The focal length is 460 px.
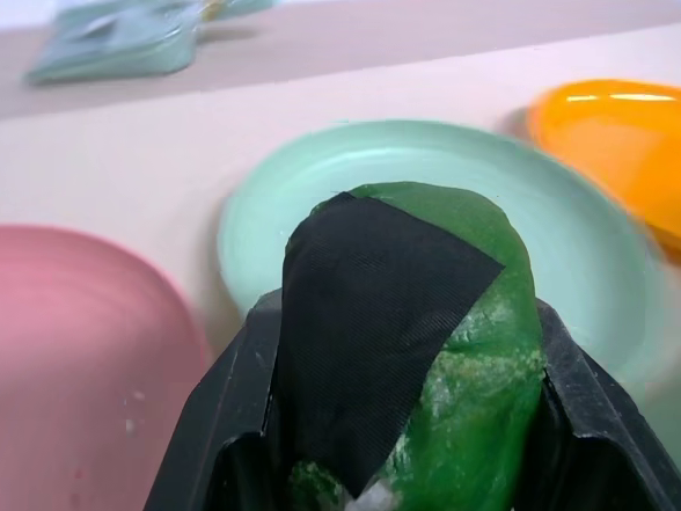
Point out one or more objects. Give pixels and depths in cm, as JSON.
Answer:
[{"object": "round mint green plastic plate", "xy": [580, 241], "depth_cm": 22.8}]

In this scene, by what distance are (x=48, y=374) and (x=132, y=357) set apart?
0.029m

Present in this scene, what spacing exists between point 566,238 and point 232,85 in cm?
26.6

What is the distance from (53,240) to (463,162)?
8.47 inches

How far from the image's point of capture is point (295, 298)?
6.9 centimetres

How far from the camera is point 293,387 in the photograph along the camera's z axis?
2.56 inches

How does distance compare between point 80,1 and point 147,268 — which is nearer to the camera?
point 147,268

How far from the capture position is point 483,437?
5.9 cm

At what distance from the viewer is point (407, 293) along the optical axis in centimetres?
6.1

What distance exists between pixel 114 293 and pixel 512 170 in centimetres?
21.7

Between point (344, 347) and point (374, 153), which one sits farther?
point (374, 153)

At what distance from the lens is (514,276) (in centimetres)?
6.5

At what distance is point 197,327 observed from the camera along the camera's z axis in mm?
165

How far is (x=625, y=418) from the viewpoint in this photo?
0.061 m

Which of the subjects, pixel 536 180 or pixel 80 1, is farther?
pixel 80 1

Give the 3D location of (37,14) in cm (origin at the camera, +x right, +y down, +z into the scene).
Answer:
(-27.8, -22.1, 41.7)

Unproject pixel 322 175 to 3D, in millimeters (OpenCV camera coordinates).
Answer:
(-10, -44, 253)

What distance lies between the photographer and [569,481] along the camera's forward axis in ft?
0.198
